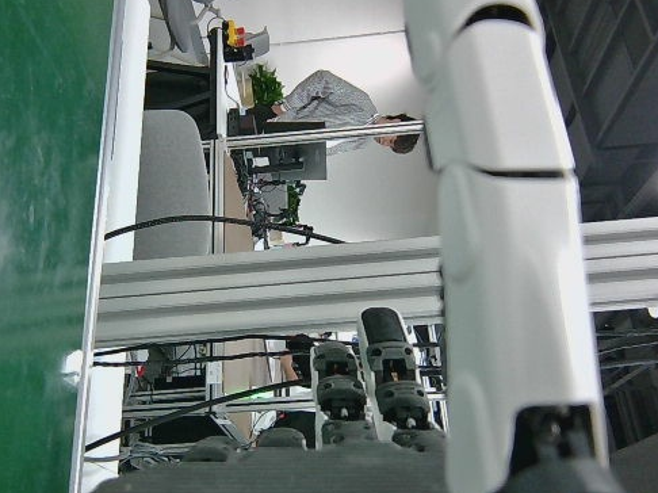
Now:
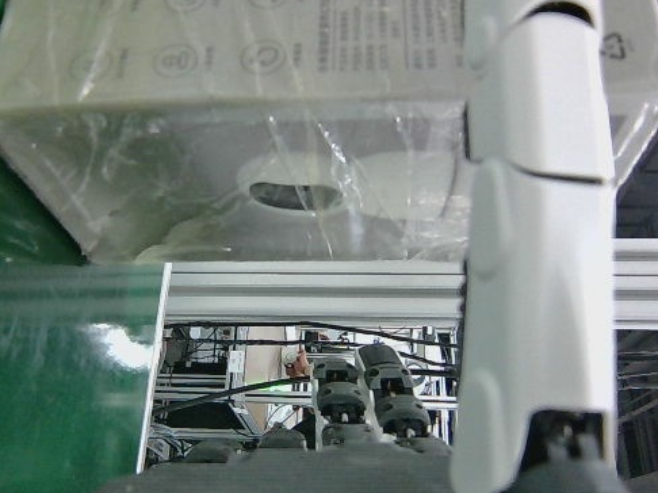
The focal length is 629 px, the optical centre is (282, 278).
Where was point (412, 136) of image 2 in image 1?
moved
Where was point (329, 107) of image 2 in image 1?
moved
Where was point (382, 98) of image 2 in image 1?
moved
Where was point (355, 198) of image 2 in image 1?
moved
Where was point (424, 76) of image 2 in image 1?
moved
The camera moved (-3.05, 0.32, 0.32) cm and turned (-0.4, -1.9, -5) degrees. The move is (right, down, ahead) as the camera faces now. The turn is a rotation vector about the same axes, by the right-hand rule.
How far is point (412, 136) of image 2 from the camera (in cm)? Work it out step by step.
Match in image 1: it moved, so can't triangulate
Depth ≈ 14.5 cm
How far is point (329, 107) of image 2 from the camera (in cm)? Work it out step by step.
Match in image 1: it moved, so can't triangulate
Depth ≈ 13.9 cm
